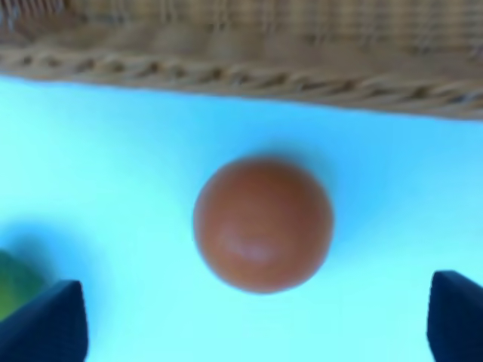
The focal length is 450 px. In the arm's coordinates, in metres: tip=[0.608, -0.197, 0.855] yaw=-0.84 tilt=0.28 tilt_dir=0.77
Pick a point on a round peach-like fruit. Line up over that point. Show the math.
Round peach-like fruit: at (263, 223)
Where the gripper would land: (253, 237)
Error right in the picture ≈ 0.004 m
Error up in the picture ≈ 0.006 m
Picture right, in the arm's axes = (cos(yaw), sin(yaw)) = (cos(-0.84), sin(-0.84)) = (0.667, -0.745)
Picture up, in the arm's axes = (-sin(yaw), cos(yaw)) = (0.745, 0.667)
Move = error right × picture right + error up × picture up = 0.004 × (0.667, -0.745) + 0.006 × (0.745, 0.667) = (0.007, 0.001) m
Goal = tip + move = (0.608, -0.197) + (0.007, 0.001) = (0.615, -0.196) m
Length of the move = √(0.007² + 0.001²) = 0.007 m
Lined up already (within 0.02 m)? 0.007 < 0.02, so yes
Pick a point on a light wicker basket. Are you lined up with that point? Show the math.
Light wicker basket: at (241, 72)
Where the gripper would land: (253, 237)
Error right in the picture ≈ -0.005 m
Error up in the picture ≈ 0.066 m
Picture right, in the arm's axes = (cos(yaw), sin(yaw)) = (cos(-0.84), sin(-0.84)) = (0.667, -0.745)
Picture up, in the arm's axes = (-sin(yaw), cos(yaw)) = (0.745, 0.667)
Move = error right × picture right + error up × picture up = -0.005 × (0.667, -0.745) + 0.066 × (0.745, 0.667) = (0.046, 0.048) m
Goal = tip + move = (0.608, -0.197) + (0.046, 0.048) = (0.654, -0.149) m
Length of the move = √(0.046² + 0.048²) = 0.066 m
Lined up (within 0.02 m)? 0.066 ≥ 0.02, so no
